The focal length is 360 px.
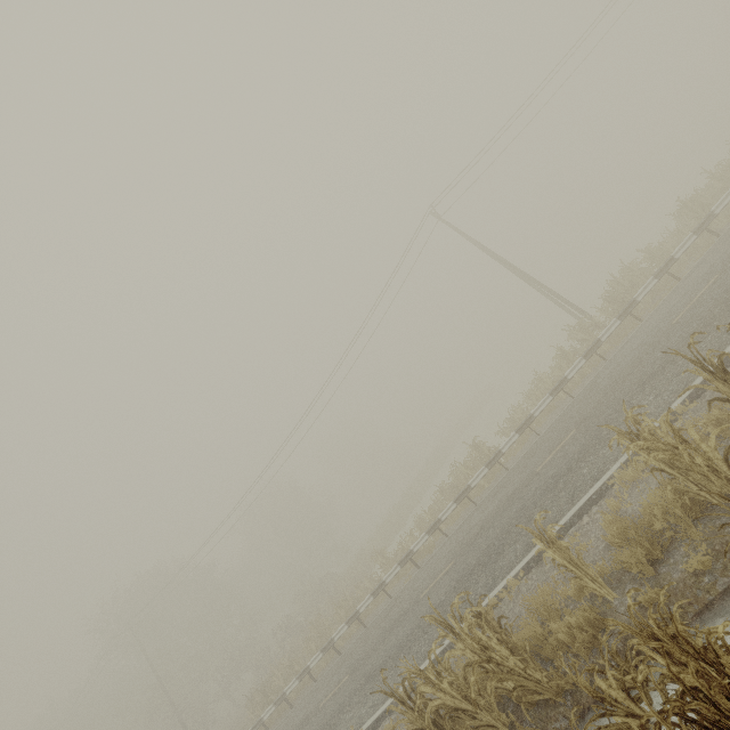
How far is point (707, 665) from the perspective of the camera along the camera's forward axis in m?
2.70

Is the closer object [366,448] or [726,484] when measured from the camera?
[726,484]

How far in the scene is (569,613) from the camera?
5.48 m

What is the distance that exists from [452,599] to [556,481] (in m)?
4.31

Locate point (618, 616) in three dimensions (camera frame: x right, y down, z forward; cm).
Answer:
(359, 355, 516)

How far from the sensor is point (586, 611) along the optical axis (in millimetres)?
5383

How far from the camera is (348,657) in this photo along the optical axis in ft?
49.6

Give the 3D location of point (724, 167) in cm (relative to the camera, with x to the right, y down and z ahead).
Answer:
(1474, -810, 1495)

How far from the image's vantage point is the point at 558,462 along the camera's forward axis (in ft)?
34.6

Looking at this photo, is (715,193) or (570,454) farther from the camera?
(715,193)

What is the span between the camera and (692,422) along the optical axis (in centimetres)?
680

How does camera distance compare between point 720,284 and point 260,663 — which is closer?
point 720,284

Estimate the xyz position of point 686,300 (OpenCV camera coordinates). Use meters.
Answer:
(9.81, -1.97, 11.15)

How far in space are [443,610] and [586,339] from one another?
41.5ft

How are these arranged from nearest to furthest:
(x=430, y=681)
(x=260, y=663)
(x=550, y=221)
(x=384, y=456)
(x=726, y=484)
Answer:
(x=726, y=484) < (x=430, y=681) < (x=260, y=663) < (x=384, y=456) < (x=550, y=221)

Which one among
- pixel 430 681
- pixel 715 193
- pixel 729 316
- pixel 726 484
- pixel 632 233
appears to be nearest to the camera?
pixel 726 484

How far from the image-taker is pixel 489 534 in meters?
11.1
